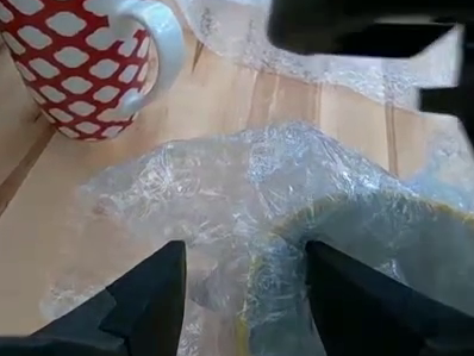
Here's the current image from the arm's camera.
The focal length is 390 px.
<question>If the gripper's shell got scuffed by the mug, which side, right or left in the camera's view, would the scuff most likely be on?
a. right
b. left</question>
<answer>b</answer>
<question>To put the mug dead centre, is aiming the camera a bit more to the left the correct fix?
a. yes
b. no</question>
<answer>a</answer>
